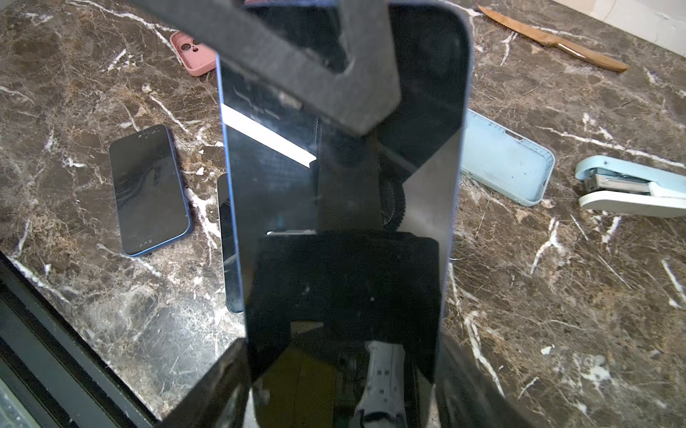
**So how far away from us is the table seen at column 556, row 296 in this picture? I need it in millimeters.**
Around 247 millimeters.

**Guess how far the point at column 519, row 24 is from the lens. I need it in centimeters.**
Around 35.3 centimeters.

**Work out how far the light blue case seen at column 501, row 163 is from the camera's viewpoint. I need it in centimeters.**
Around 28.8 centimeters.

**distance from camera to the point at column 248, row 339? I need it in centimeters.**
Around 8.6 centimeters.

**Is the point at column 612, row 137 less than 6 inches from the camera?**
No.

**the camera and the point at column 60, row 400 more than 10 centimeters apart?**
Yes.

